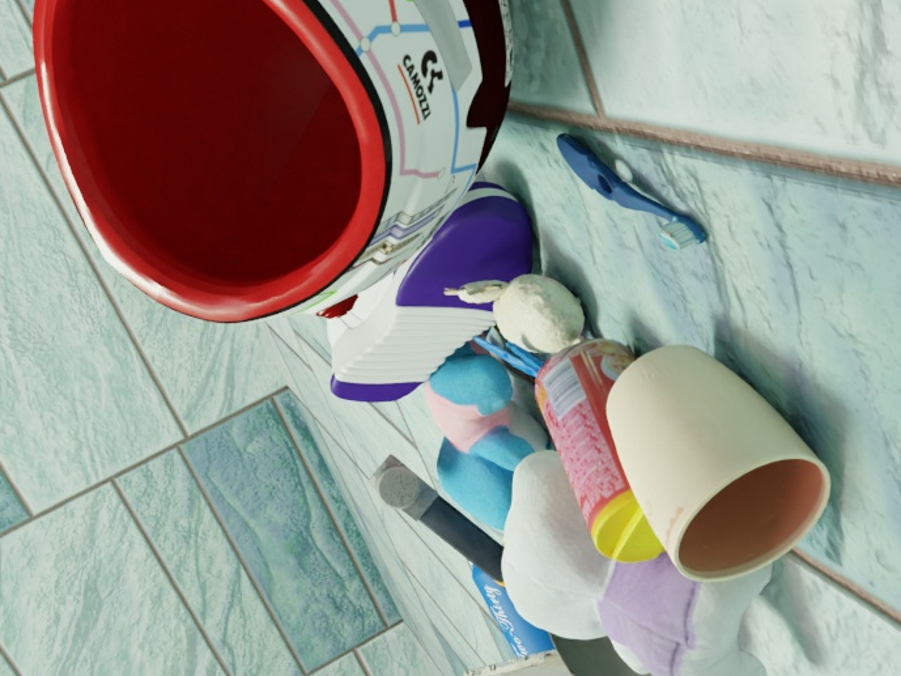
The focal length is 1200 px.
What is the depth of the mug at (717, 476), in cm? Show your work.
Edges: (626, 367), (784, 554)
Actual size ≈ 12.6 cm
Apparent size = √((784 − 626)² + (554 − 367)²) = 245 px
Distance from the camera = focal length × actual size ÷ apparent size = 1200 × 12.6 ÷ 245 = 61.7 cm
